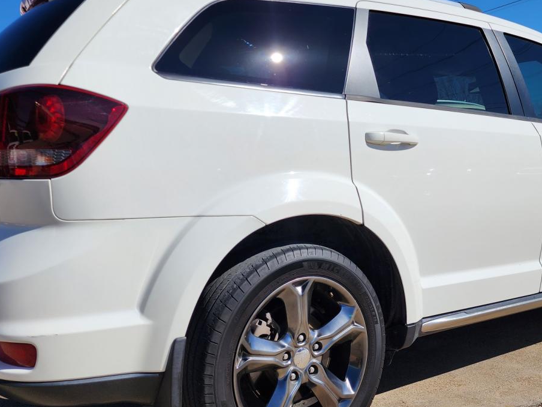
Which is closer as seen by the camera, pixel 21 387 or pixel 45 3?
pixel 21 387

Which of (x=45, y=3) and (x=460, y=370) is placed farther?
(x=460, y=370)

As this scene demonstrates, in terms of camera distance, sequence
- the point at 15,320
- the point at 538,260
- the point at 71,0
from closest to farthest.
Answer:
1. the point at 15,320
2. the point at 71,0
3. the point at 538,260

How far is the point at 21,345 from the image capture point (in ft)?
6.48

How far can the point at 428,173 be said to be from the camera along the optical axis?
2.68 metres

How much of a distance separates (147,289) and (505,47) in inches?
91.4

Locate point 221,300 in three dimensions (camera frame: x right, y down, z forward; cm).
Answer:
(-16, 32, 213)

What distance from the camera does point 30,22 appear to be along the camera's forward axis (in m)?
2.43

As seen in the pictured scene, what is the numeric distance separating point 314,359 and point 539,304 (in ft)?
4.80

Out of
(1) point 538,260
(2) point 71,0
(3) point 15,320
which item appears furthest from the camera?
(1) point 538,260

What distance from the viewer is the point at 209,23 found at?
2343 millimetres

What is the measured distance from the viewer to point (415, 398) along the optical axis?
307 cm

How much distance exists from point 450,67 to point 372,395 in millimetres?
1581

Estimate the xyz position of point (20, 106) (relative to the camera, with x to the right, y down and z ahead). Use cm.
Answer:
(-77, -30, 204)

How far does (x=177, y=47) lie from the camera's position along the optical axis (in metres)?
2.23

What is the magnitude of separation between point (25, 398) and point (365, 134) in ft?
4.88

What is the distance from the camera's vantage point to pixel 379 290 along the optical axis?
9.03 feet

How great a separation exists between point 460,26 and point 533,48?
602mm

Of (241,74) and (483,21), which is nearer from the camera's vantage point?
(241,74)

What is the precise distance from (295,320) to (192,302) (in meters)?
0.43

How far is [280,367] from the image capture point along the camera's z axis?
232 cm

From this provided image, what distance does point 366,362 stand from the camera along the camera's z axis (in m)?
2.50

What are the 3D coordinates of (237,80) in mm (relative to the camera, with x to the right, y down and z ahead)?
(-118, -443, 2318)
